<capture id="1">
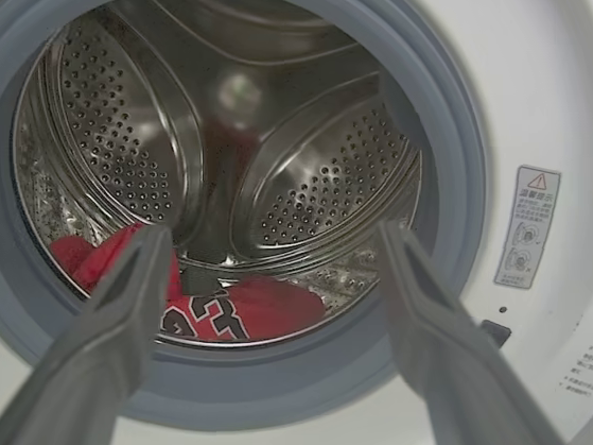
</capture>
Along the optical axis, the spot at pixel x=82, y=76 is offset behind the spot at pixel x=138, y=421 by 29.0 centimeters.
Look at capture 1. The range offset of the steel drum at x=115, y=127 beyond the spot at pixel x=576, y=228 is 39.3 centimeters.
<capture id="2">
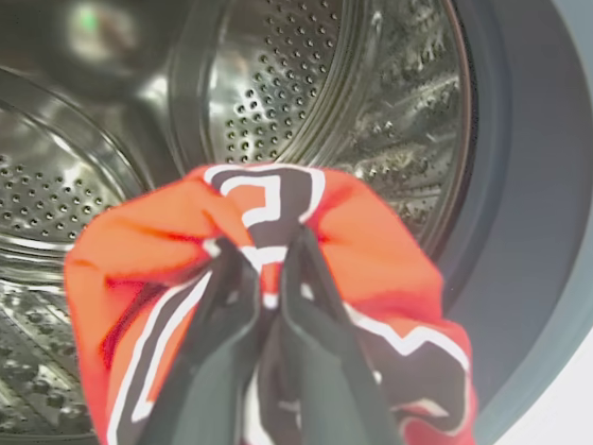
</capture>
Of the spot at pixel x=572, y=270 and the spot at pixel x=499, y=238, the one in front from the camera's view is the spot at pixel x=572, y=270.
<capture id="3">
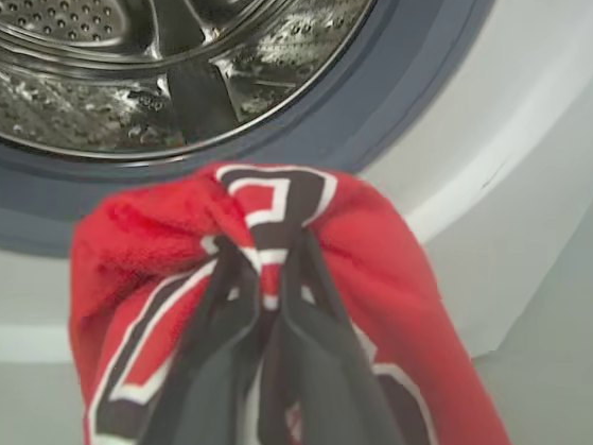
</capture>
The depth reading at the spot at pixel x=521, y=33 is 28.7 centimeters.
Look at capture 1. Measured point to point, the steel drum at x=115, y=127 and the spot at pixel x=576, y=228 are 59.7 centimeters apart.
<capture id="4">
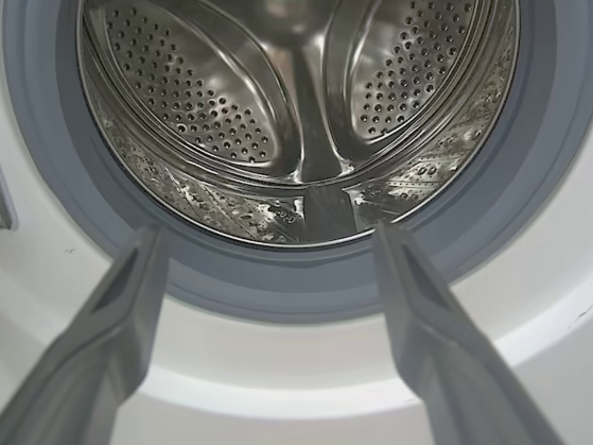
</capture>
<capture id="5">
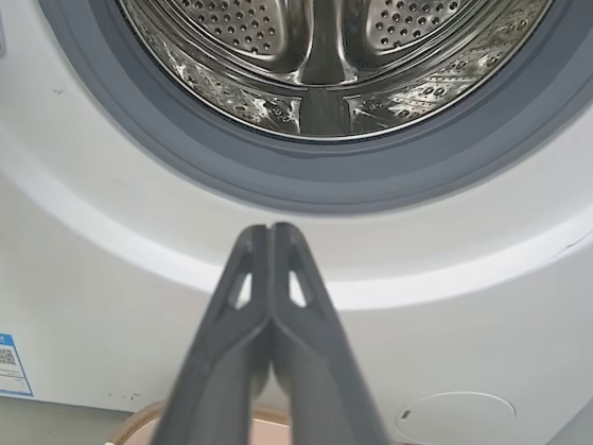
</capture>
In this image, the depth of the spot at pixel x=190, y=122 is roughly 37.5 centimeters.
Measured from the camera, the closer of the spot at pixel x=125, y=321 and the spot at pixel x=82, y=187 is the spot at pixel x=82, y=187.
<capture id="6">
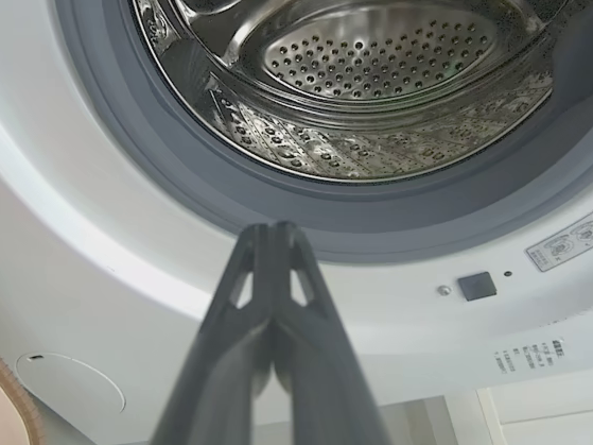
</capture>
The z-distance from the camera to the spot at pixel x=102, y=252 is 39.4 centimeters.
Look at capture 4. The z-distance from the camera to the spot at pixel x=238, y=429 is 42.7 centimeters.
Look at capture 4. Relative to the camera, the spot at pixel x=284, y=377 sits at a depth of 42.4 centimeters.
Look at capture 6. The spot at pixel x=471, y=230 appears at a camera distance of 34.3 centimeters.
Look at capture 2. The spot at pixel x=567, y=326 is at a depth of 22.0 centimeters.
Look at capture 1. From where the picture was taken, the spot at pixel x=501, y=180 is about 31.9 centimeters away.
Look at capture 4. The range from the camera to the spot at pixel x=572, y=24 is 28.2 centimeters.
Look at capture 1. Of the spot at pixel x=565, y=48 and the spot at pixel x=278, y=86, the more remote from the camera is the spot at pixel x=278, y=86.
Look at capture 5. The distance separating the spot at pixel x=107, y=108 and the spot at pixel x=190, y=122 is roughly 6.2 centimeters.
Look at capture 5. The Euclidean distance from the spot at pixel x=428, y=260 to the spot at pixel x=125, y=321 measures 25.5 centimeters.
